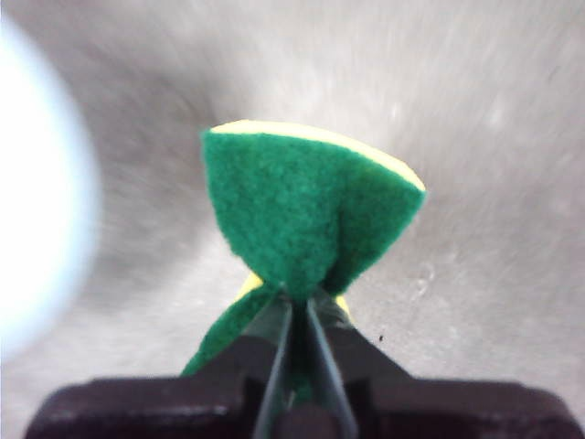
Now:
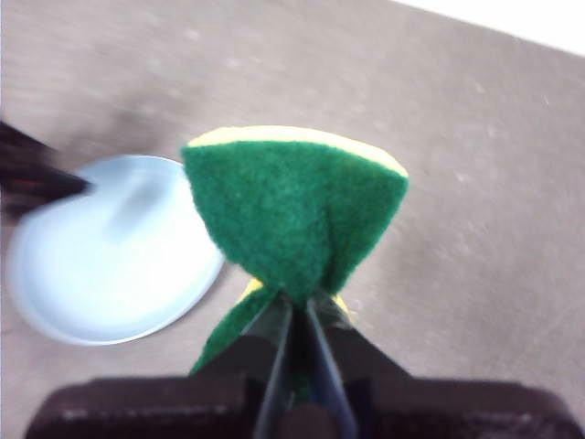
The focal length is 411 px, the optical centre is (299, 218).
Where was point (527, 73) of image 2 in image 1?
out of view
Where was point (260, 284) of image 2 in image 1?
moved
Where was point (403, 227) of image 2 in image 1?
[513, 158]
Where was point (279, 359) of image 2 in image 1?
on the gripper
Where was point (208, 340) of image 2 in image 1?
moved
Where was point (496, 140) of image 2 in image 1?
out of view
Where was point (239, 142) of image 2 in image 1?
moved
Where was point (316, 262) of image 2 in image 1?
moved
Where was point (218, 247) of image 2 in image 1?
moved
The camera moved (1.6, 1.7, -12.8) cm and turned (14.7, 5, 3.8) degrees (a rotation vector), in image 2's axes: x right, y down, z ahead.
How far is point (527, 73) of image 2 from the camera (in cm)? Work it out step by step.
In image 1: out of view, so can't triangulate
Depth ≈ 54.8 cm
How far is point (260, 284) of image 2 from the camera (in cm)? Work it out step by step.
In image 1: it moved, so can't triangulate
Depth ≈ 13.4 cm
